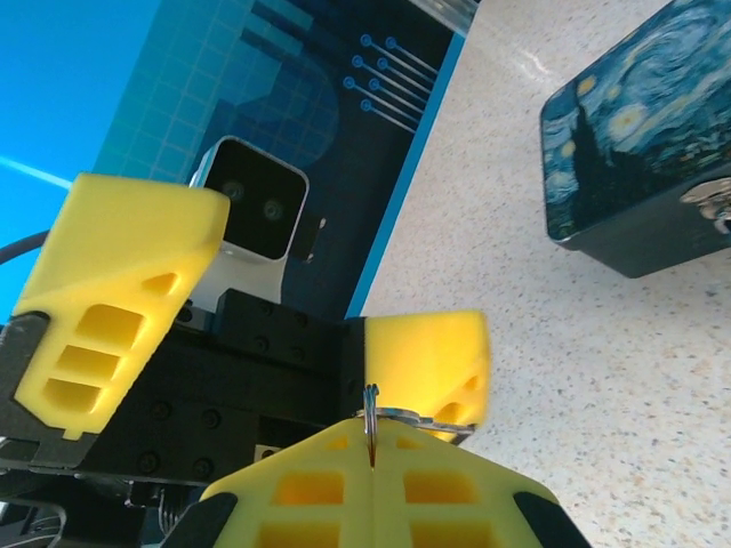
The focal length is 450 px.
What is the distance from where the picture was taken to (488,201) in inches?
19.16

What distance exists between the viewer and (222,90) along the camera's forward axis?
0.641 m

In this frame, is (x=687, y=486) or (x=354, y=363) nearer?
(x=354, y=363)

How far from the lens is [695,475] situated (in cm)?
23.3

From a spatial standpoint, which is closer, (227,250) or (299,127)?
(227,250)

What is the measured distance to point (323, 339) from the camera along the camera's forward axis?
0.184 metres

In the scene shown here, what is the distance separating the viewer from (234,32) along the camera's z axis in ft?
2.092

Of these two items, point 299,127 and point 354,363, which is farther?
point 299,127

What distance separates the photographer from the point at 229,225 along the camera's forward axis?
17.6 centimetres

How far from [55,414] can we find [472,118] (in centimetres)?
58.2

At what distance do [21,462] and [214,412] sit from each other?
0.052 meters

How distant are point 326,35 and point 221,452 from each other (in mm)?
694

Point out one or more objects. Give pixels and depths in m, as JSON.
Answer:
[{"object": "thin silvery key", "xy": [440, 426], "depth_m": 0.138}, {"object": "blue tin box", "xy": [634, 171], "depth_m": 0.243}]

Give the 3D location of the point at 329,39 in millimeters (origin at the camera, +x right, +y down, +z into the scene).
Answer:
(-58, -370, 687)

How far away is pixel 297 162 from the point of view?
693 mm

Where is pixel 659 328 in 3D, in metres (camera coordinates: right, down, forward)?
(0.183, 0.031, 0.277)

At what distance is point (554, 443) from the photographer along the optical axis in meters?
0.312

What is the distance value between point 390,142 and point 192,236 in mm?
704
